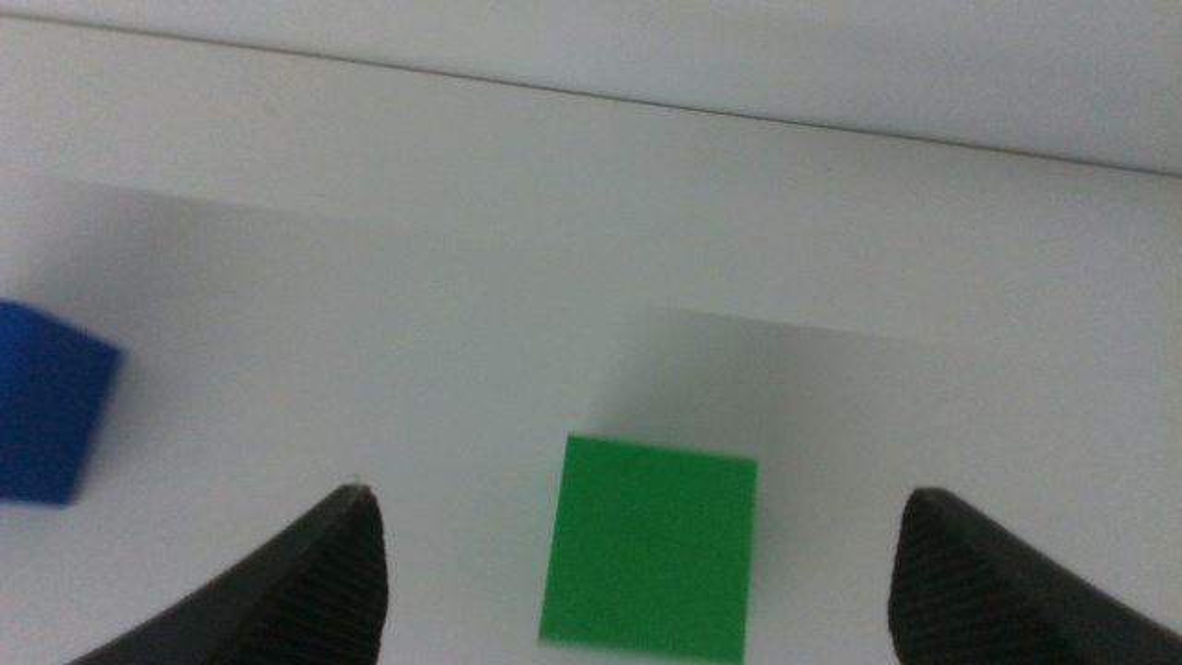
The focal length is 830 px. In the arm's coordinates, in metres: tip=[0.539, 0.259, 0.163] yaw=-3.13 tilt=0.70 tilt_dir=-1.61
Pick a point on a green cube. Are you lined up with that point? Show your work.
Green cube: pixel (651, 547)
Spot straight below the gripper: (597, 596)
Gap right in the image ≈ 0.014 m
Gap up in the image ≈ 0.013 m
Image right, in the arm's axes = (cos(yaw), sin(yaw)) = (cos(-3.13), sin(-3.13)) = (-1.000, -0.012)
Image up, in the arm's axes = (-sin(yaw), cos(yaw)) = (0.012, -1.000)
Move = gap right × image right + gap up × image up = 0.014 × (-1.000, -0.012) + 0.013 × (0.012, -1.000) = (-0.014, -0.013) m
Target = tip + move = (0.539, 0.259) + (-0.014, -0.013) = (0.525, 0.246) m
Distance to move = √((-0.014)² + (-0.013)²) = 0.019 m
Lined up (within 0.02 m)? 0.019 < 0.02, so yes
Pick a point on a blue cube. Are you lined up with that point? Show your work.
Blue cube: pixel (52, 407)
Spot straight below the gripper: (597, 596)
Gap right in the image ≈ -0.154 m
Gap up in the image ≈ 0.052 m
Image right, in the arm's axes = (cos(yaw), sin(yaw)) = (cos(-3.13), sin(-3.13)) = (-1.000, -0.012)
Image up, in the arm's axes = (-sin(yaw), cos(yaw)) = (0.012, -1.000)
Move = gap right × image right + gap up × image up = -0.154 × (-1.000, -0.012) + 0.052 × (0.012, -1.000) = (0.155, -0.050) m
Target = tip + move = (0.539, 0.259) + (0.155, -0.050) = (0.694, 0.209) m
Distance to move = √(0.155² + (-0.050)²) = 0.163 m
Lined up (within 0.02 m)? 0.163 ≥ 0.02, so no
